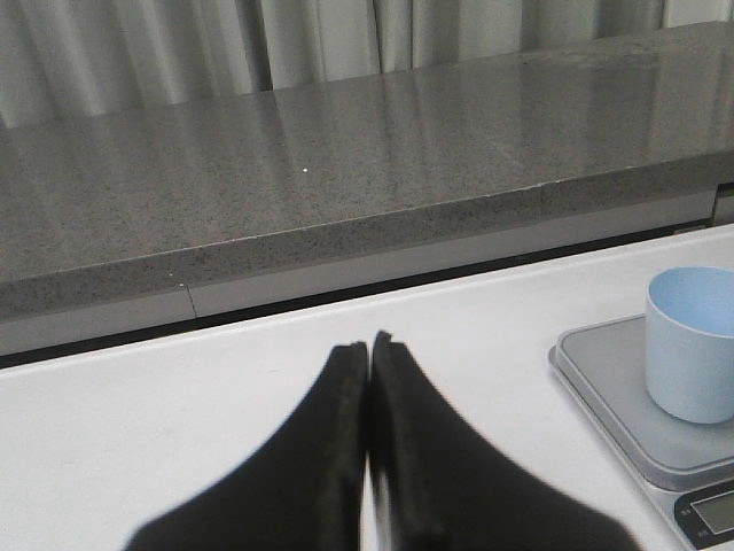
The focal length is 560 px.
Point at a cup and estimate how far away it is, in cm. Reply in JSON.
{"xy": [692, 358], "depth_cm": 34.0}
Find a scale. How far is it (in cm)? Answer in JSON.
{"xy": [679, 459], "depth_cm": 35.1}
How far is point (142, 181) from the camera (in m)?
0.707
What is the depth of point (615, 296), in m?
0.556
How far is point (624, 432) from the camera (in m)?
0.373
